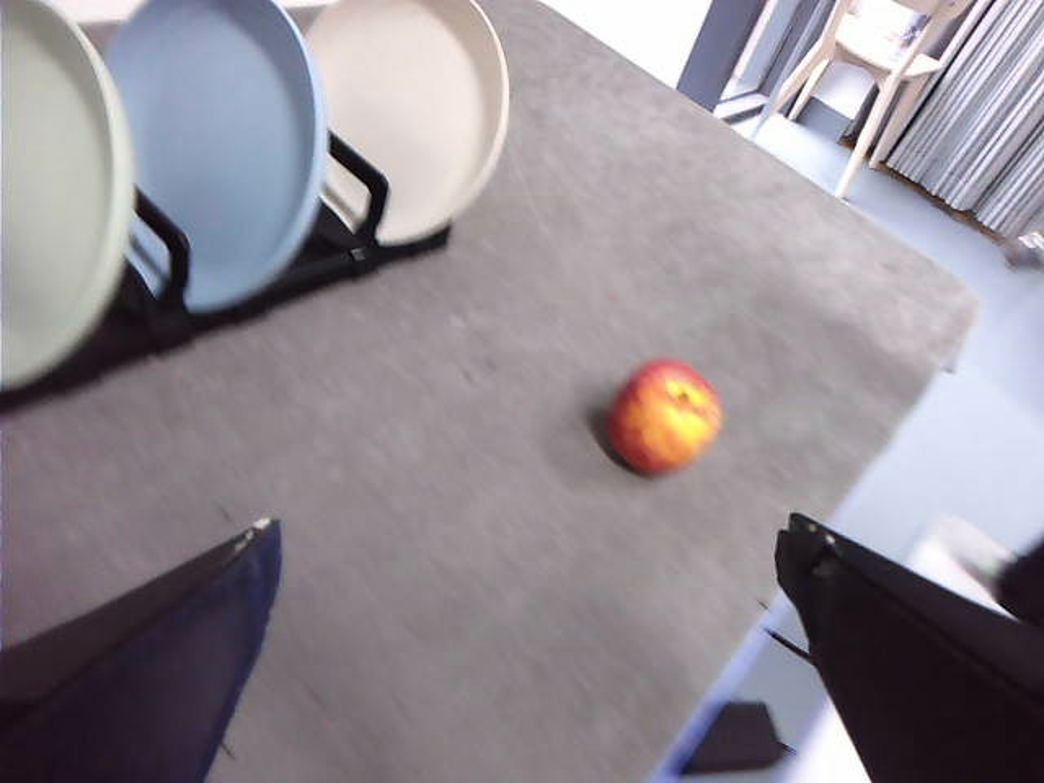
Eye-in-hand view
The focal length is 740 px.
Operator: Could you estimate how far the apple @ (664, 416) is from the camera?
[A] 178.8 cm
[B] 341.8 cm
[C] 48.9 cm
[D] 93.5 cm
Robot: C
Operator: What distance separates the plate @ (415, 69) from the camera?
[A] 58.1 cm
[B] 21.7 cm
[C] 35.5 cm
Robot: A
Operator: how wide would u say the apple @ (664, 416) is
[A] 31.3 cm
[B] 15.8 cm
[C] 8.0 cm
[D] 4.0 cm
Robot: C
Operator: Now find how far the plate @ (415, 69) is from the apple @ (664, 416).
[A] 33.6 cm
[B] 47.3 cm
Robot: A
